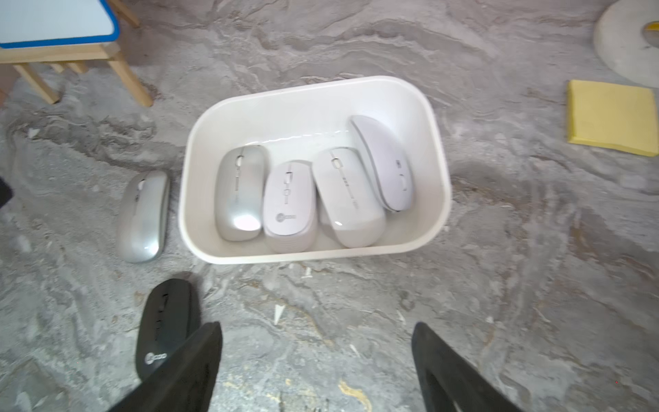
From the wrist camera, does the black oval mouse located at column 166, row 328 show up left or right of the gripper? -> left
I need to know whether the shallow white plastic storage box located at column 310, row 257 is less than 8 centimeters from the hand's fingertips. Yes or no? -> no
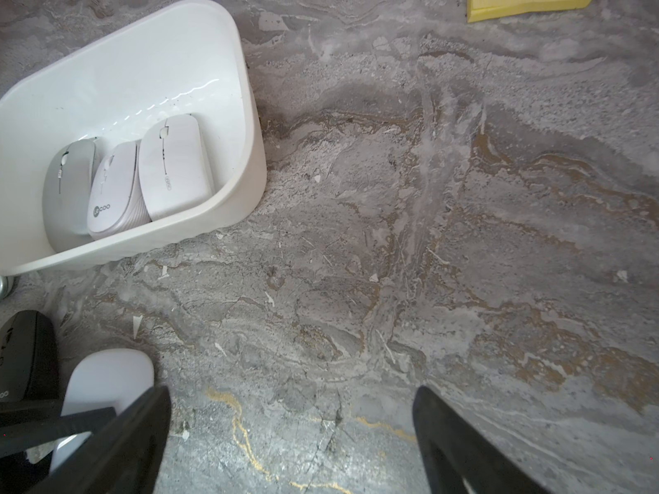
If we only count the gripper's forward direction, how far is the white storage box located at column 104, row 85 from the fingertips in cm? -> 22.8
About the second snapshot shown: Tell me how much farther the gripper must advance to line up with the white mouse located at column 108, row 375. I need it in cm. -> 8.9
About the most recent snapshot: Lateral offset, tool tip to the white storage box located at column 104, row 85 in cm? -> 17.7 to the left
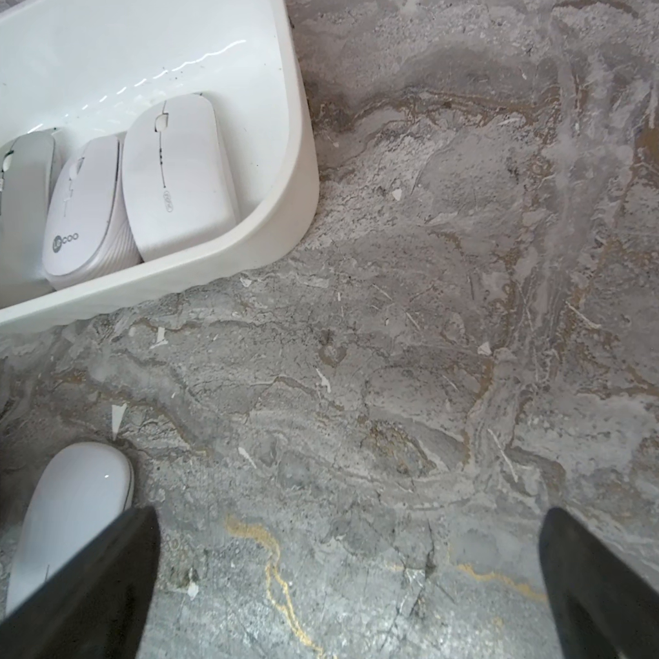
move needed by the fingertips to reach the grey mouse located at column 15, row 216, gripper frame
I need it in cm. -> 20.9 to the left, then 0.2 up, then 19.5 forward
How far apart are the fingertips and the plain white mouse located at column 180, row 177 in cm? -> 19.4
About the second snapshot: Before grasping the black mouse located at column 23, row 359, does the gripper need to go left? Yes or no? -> yes
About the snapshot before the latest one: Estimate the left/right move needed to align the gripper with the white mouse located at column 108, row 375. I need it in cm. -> 14.7 to the left
